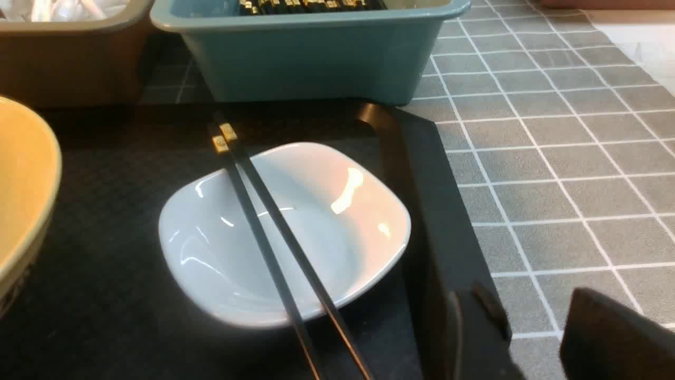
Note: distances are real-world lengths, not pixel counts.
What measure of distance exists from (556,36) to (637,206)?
0.26 meters

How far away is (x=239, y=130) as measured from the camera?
0.38 meters

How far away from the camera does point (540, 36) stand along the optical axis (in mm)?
507

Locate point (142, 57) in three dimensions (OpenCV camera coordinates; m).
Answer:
(-0.173, -0.119, 0.404)

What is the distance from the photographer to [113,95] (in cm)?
38.7

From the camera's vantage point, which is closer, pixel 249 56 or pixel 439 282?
pixel 439 282

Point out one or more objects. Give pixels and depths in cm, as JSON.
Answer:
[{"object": "white rounded-square dish", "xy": [338, 254], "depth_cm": 27.7}]

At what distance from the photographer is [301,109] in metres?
0.39

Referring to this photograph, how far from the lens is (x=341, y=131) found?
1.249 feet

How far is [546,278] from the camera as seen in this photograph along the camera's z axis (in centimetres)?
27.3

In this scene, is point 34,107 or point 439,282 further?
point 34,107

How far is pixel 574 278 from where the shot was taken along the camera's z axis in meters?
0.27

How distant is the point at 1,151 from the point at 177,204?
0.09 m

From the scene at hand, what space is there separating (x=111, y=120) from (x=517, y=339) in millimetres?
337

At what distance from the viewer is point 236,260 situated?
0.27m

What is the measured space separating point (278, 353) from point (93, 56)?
26.1cm

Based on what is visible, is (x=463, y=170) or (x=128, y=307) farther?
(x=463, y=170)

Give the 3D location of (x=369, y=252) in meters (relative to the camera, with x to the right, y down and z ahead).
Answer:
(0.012, 0.029, 0.262)
